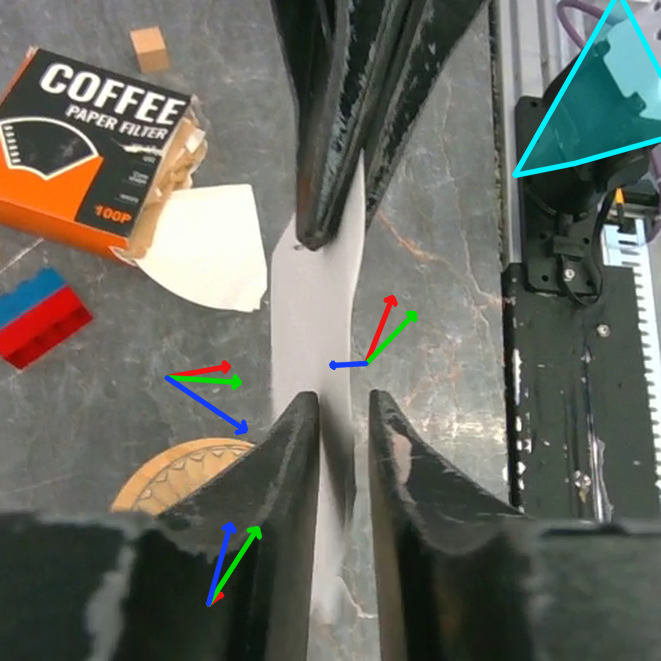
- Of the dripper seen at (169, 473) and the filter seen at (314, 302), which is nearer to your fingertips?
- I'd say the filter.
